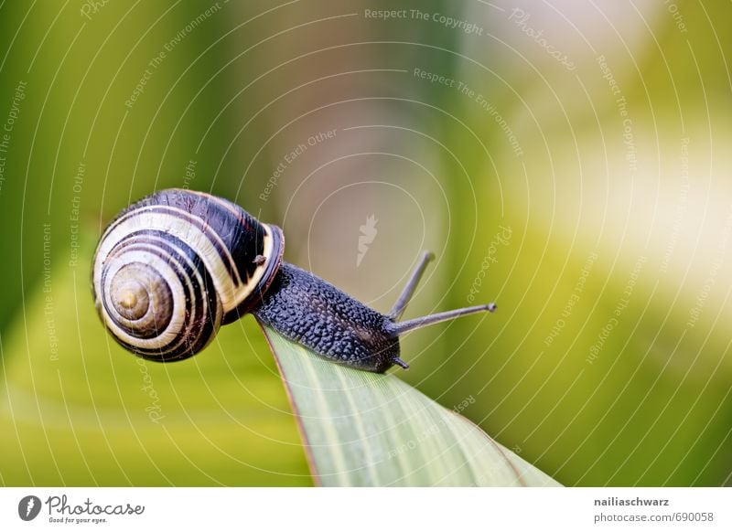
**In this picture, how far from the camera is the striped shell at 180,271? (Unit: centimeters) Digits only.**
8.5

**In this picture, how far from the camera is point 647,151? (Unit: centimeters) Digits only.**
9.4

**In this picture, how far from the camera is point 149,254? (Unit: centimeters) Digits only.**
8.5

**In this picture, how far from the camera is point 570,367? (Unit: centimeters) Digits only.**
9.2

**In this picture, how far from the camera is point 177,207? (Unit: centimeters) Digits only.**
8.8

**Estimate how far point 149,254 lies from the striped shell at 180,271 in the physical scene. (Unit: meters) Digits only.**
0.004

